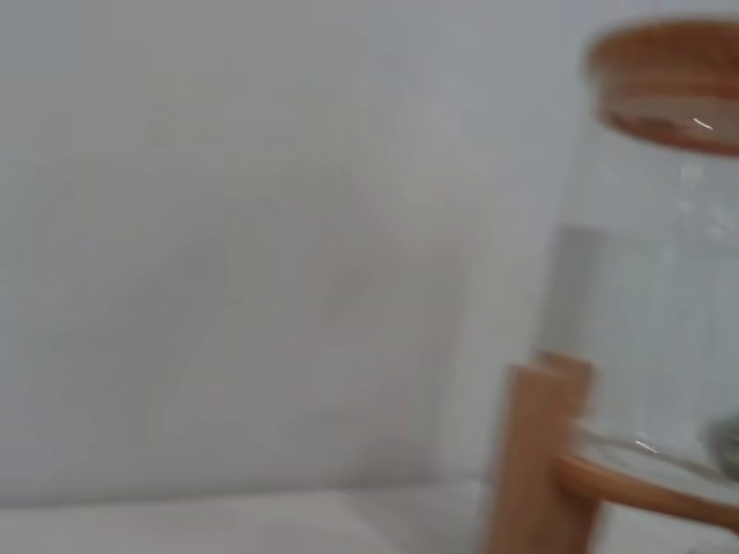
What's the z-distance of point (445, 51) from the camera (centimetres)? 51.2 centimetres
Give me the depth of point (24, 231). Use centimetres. 38.5 centimetres
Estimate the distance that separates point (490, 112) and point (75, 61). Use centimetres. 30.7 centimetres
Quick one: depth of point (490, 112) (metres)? 0.552 metres
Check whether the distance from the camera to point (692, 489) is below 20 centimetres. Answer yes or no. No
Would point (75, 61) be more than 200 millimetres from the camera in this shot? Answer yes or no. Yes
